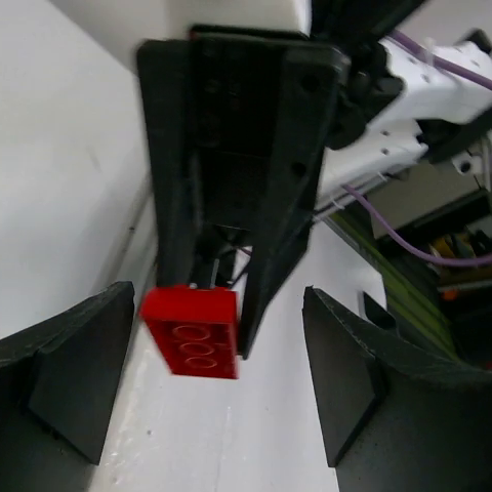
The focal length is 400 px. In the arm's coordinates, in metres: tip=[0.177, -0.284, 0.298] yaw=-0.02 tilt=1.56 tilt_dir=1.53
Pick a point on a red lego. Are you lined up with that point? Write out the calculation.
Red lego: at (193, 330)
Spot straight below the gripper: (215, 294)
Error right in the picture ≈ -0.001 m
Error up in the picture ≈ -0.011 m
Picture right, in the arm's axes = (cos(yaw), sin(yaw)) = (cos(-0.02), sin(-0.02)) = (1.000, -0.020)
Picture up, in the arm's axes = (-sin(yaw), cos(yaw)) = (0.020, 1.000)
Move = error right × picture right + error up × picture up = -0.001 × (1.000, -0.020) + (-0.011) × (0.020, 1.000) = (-0.001, -0.011) m
New position = tip + move = (0.177, -0.284) + (-0.001, -0.011) = (0.176, -0.295) m
Length of the move = √((-0.001)² + (-0.011)²) = 0.011 m
Lined up (within 0.02 m)? 0.011 < 0.02, so yes
